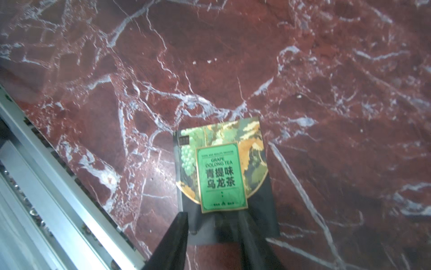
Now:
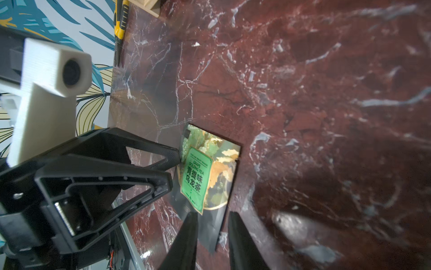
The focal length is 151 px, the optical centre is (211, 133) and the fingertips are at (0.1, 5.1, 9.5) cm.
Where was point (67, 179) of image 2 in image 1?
out of view
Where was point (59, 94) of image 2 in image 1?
out of view
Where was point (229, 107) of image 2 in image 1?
[272, 18]
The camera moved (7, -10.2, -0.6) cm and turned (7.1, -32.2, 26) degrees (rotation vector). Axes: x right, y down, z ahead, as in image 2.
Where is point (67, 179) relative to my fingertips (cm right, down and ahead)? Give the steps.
In image 1: out of view, so can't triangulate
Depth by eye: about 10.2 cm
Right of the camera: about -9.8 cm
Down from the camera: about 2.9 cm
Offset = (right, down, depth) - fingertips = (-9.8, 2.9, 10.2) - (0.1, 5.1, 9.5) = (-9.9, -2.2, 0.7) cm
Would closing now pinch that exact spot? no
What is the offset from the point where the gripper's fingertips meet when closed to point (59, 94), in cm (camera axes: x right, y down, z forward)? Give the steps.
In image 1: out of view, so can't triangulate
Depth by eye: about 11.3 cm
Right of the camera: about -11.4 cm
Down from the camera: about -2.7 cm
Offset = (right, down, depth) - fingertips = (-11.4, -2.7, 11.3) - (0.1, 5.1, 9.5) = (-11.5, -7.8, 1.8) cm
Would closing now pinch that exact spot? no
